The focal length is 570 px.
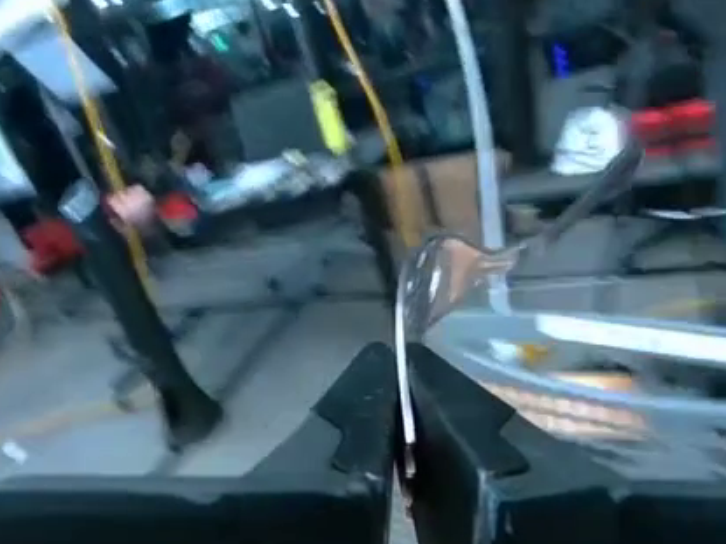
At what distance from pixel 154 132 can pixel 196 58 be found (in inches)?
23.11

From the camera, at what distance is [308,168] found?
6.414ft

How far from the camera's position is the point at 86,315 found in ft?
11.706

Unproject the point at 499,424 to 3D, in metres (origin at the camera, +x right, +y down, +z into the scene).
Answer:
(0.017, 0.019, 0.072)

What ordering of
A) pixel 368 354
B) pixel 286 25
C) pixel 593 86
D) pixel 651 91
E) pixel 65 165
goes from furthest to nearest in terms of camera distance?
pixel 65 165 → pixel 286 25 → pixel 593 86 → pixel 651 91 → pixel 368 354

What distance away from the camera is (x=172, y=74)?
353.1 centimetres

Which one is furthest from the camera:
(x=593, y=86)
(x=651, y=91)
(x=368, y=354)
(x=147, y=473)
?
(x=147, y=473)

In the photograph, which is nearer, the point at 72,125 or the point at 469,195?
the point at 469,195

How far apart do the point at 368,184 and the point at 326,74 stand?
1.329 m

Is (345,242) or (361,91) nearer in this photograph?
(361,91)

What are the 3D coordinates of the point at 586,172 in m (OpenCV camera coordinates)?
(0.259, -0.116, 0.674)

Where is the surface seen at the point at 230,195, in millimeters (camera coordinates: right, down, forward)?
(-471, -271, 1976)

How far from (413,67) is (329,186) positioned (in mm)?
1709

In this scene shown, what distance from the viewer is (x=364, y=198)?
2.135 metres

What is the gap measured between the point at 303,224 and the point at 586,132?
2.613 meters

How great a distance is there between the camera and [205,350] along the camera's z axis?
2.710 metres

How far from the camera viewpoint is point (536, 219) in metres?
0.717

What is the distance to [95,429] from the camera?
2351mm

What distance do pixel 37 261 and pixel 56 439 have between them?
2.562 feet

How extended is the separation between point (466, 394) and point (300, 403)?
2.121 meters

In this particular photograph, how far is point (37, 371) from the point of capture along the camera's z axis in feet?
9.889

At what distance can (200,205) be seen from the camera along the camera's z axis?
2.003 metres

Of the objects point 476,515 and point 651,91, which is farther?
point 651,91
